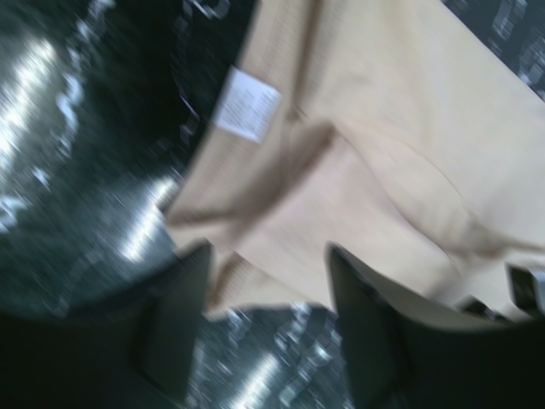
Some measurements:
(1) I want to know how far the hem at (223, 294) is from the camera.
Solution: 21.0 cm.
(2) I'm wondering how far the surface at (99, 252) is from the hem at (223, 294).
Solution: 7.7 cm.
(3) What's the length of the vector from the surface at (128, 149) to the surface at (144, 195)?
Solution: 2.7 cm.
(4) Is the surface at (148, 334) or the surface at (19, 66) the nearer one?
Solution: The surface at (148, 334).
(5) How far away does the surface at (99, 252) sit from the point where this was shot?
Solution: 18.8 cm.
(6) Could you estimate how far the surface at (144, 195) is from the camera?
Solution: 18.5 cm.
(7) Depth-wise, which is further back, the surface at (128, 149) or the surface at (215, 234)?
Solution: The surface at (215, 234).
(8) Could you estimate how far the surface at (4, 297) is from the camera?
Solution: 17.7 cm.
